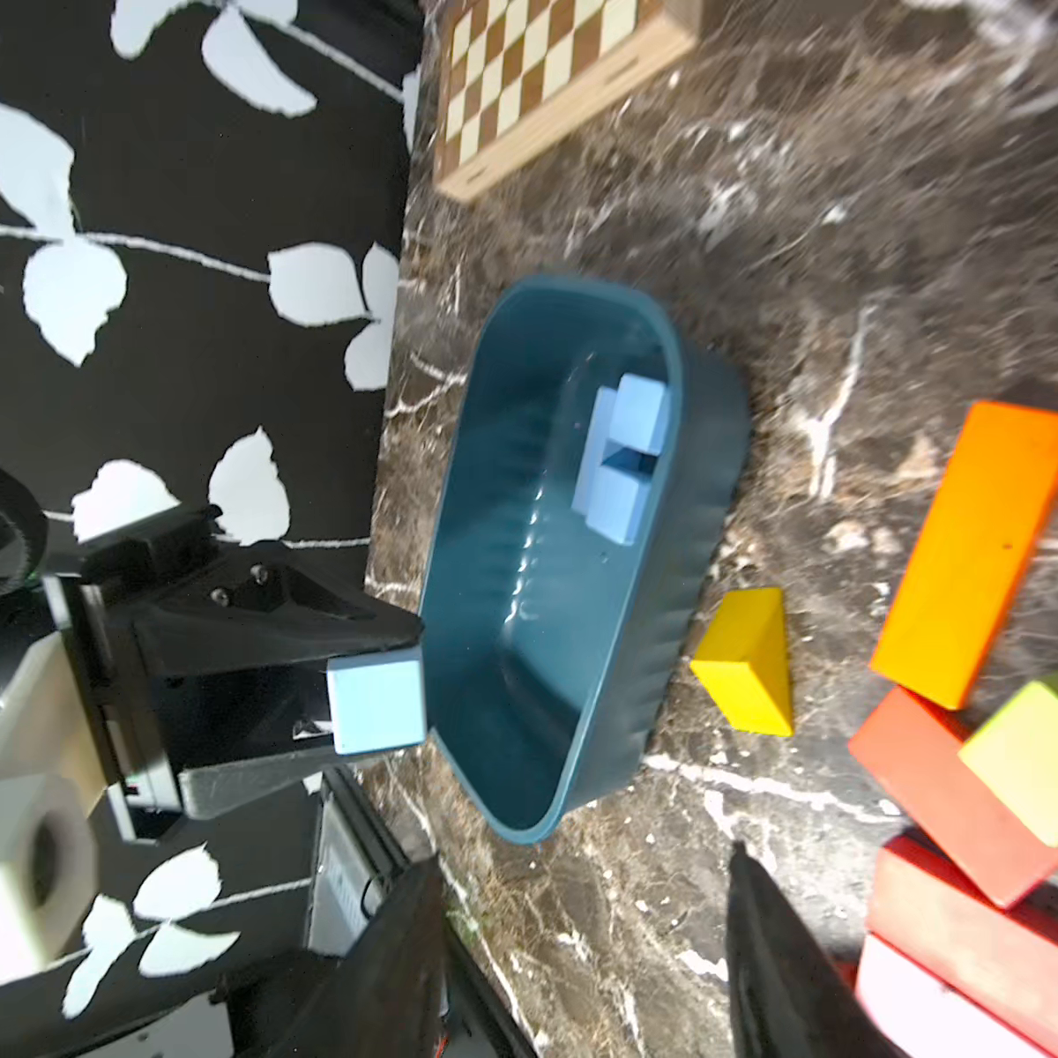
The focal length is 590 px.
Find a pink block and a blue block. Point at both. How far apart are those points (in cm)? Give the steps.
Pink block: pixel (931, 1023), depth ~ 18.9 cm
Blue block: pixel (379, 714), depth ~ 20.1 cm
Gap across the image ~ 20.1 cm
Depth gap = 20.1 - 18.9 = 1.2 cm
Total distance = sqrt(gap across the image**2 + depth gap**2) = sqrt(20.1**2 + 1.2**2) = 20.1 cm
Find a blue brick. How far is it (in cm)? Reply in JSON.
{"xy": [644, 394], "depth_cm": 27.4}
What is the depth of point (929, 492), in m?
0.21
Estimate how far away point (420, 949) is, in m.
0.08
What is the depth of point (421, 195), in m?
0.55
